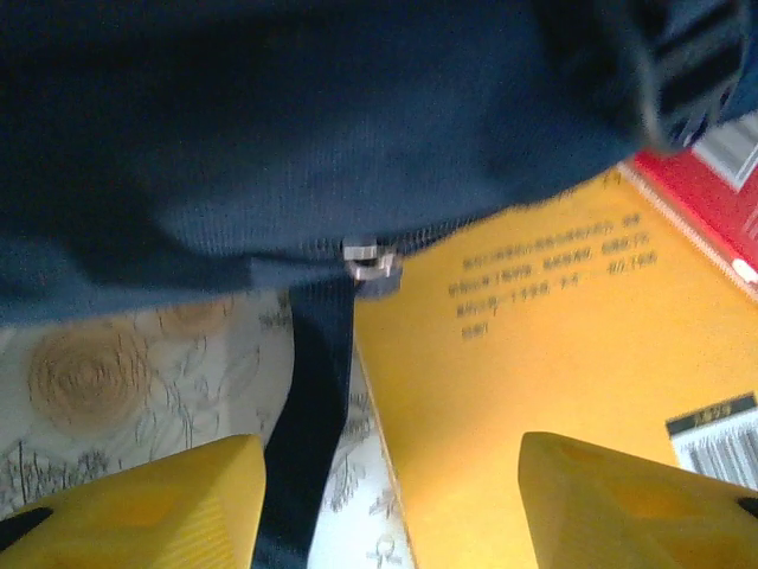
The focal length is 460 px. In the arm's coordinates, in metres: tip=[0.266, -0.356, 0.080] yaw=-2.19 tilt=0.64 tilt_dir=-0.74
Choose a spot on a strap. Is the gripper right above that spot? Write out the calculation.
Strap: at (310, 390)
Where the gripper would land: (376, 427)
Offset right in the picture ≈ -0.021 m
Offset up in the picture ≈ 0.011 m
Picture right, in the arm's axes = (cos(yaw), sin(yaw)) = (cos(-2.19), sin(-2.19)) = (-0.580, -0.814)
Picture up, in the arm's axes = (-sin(yaw), cos(yaw)) = (0.814, -0.580)
Move = offset right × picture right + offset up × picture up = -0.021 × (-0.580, -0.814) + 0.011 × (0.814, -0.580) = (0.021, 0.011) m
Target = tip + move = (0.266, -0.356) + (0.021, 0.011) = (0.287, -0.345) m
Distance to move = √(0.021² + 0.011²) = 0.024 m
Lined up (within 0.02 m)? 0.024 ≥ 0.02, so no
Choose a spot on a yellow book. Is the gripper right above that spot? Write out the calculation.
Yellow book: at (533, 344)
Where the gripper would land: (376, 427)
Offset right in the picture ≈ 0.050 m
Offset up in the picture ≈ 0.025 m
Picture right, in the arm's axes = (cos(yaw), sin(yaw)) = (cos(-2.19), sin(-2.19)) = (-0.580, -0.814)
Picture up, in the arm's axes = (-sin(yaw), cos(yaw)) = (0.814, -0.580)
Move = offset right × picture right + offset up × picture up = 0.050 × (-0.580, -0.814) + 0.025 × (0.814, -0.580) = (-0.009, -0.055) m
Target = tip + move = (0.266, -0.356) + (-0.009, -0.055) = (0.257, -0.411) m
Distance to move = √((-0.009)² + (-0.055)²) = 0.056 m
Lined up (within 0.02 m)? 0.056 ≥ 0.02, so no
